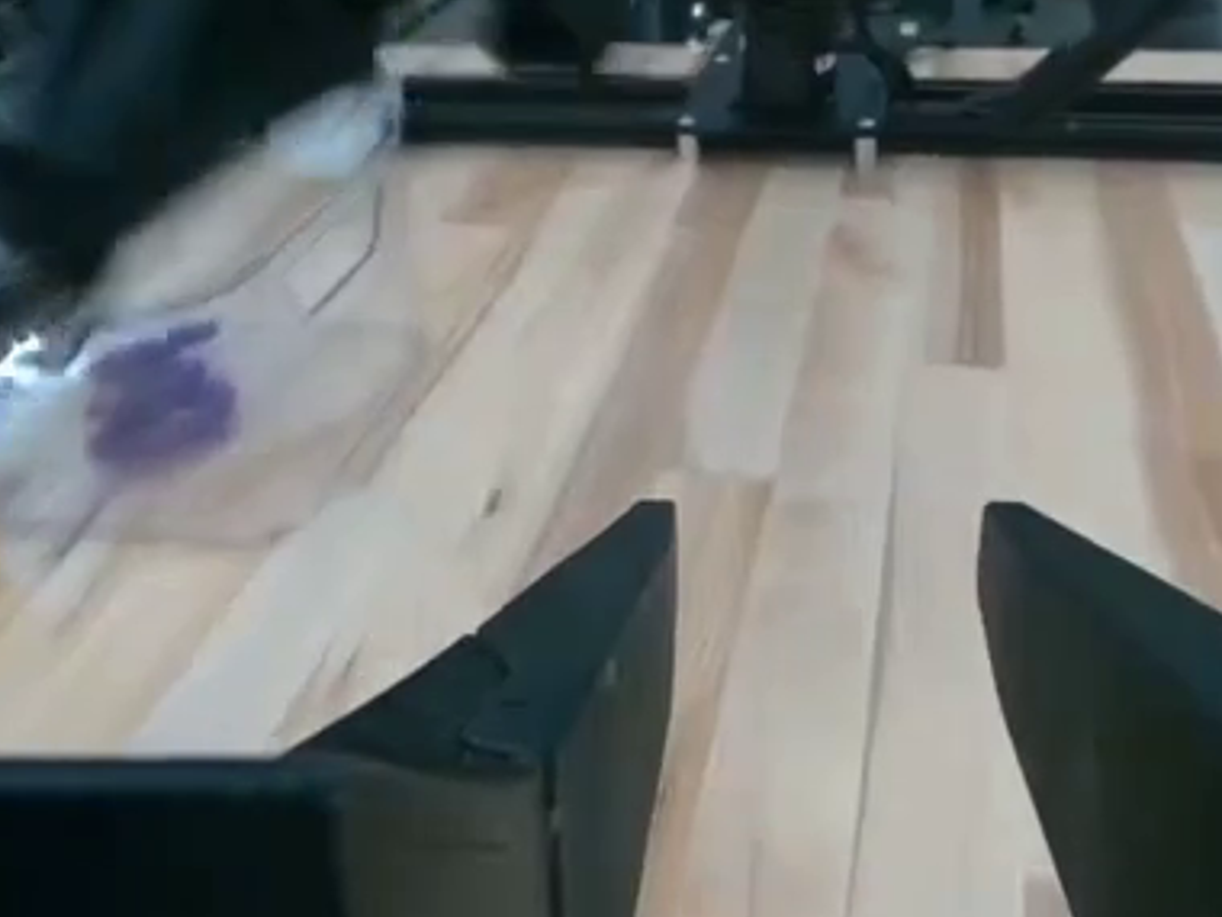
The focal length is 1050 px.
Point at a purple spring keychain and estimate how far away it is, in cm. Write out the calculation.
Location: (165, 400)
Endpoints: (90, 422), (226, 382)
Apparent size = sqrt((226 - 90)**2 + (422 - 382)**2) = 142 px
Real size ~ 5.8 cm
Depth = focal length * real size / apparent size = 1050 * 5.8 / 142 = 42.9 cm
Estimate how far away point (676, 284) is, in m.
0.531
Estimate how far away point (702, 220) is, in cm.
58.7
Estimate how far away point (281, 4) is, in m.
0.218
